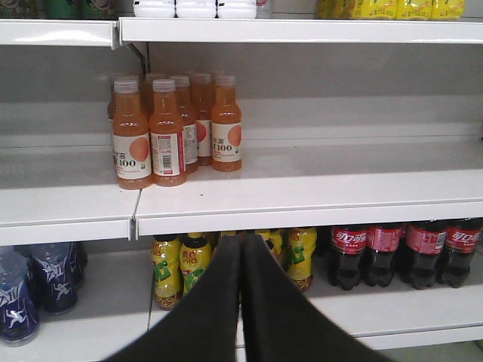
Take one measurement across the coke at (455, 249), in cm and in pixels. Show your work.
Real size: about 6.6 cm
Endpoints: (444, 246), (473, 254)
Size in the image = sqrt((473 - 444)^2 + (254 - 246)^2) = 30 px
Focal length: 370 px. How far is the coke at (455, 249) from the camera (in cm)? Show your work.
Depth = focal length * real size / size in the image = 370 * 6.6 / 30 = 81.4 cm
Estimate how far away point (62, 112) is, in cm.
86.4
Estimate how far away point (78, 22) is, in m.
0.491
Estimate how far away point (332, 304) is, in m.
0.851
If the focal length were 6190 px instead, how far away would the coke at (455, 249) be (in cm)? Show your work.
Depth = focal length * real size / size in the image = 6190 * 6.6 / 30 = 1361.8 cm
